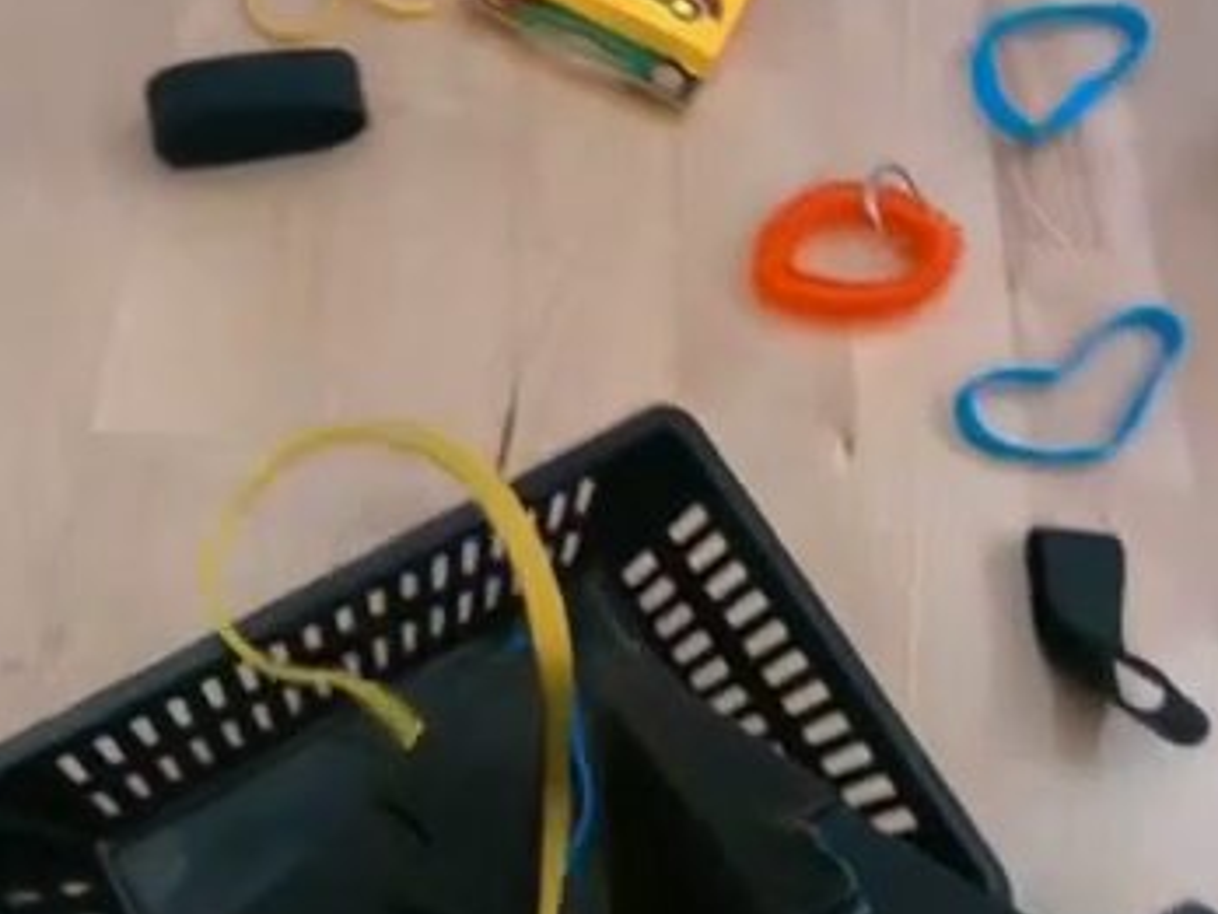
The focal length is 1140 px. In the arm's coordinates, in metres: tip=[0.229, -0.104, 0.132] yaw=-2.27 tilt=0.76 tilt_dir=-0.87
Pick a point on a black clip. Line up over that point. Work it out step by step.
Black clip: at (1079, 562)
Going straight down, the gripper lands at: (402, 860)
Error right in the picture ≈ 0.162 m
Error up in the picture ≈ 0.070 m
Picture right, in the arm's axes = (cos(yaw), sin(yaw)) = (cos(-2.27), sin(-2.27)) = (-0.644, -0.765)
Picture up, in the arm's axes = (-sin(yaw), cos(yaw)) = (0.765, -0.644)
Move = error right × picture right + error up × picture up = 0.162 × (-0.644, -0.765) + 0.070 × (0.765, -0.644) = (-0.051, -0.169) m
Target = tip + move = (0.229, -0.104) + (-0.051, -0.169) = (0.178, -0.273) m
Distance to move = √((-0.051)² + (-0.169)²) = 0.177 m
Already lined up (within 0.02 m)? 0.177 ≥ 0.02, so no
